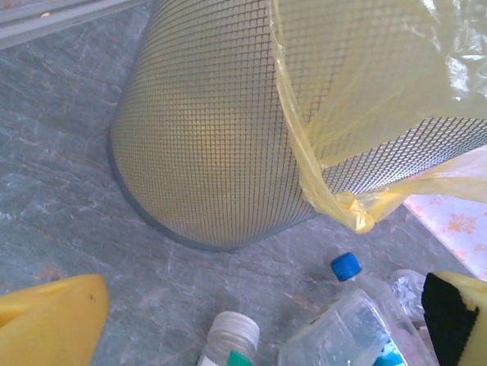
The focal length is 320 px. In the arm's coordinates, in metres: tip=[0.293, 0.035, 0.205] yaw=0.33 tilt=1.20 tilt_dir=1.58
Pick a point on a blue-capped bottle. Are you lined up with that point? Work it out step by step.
Blue-capped bottle: pixel (346, 264)
Going straight down, the gripper lands at: (89, 354)
Error right in the image ≈ 0.234 m
Error up in the image ≈ 0.102 m
Image right, in the arm's axes = (cos(yaw), sin(yaw)) = (cos(0.33), sin(0.33)) = (0.946, 0.324)
Image up, in the arm's axes = (-sin(yaw), cos(yaw)) = (-0.324, 0.946)
Move = error right × image right + error up × image up = 0.234 × (0.946, 0.324) + 0.102 × (-0.324, 0.946) = (0.188, 0.172) m
Goal = tip + move = (0.293, 0.035) + (0.188, 0.172) = (0.481, 0.207) m
Length of the move = √(0.188² + 0.172²) = 0.255 m
Lined up (within 0.02 m)? 0.255 ≥ 0.02, so no
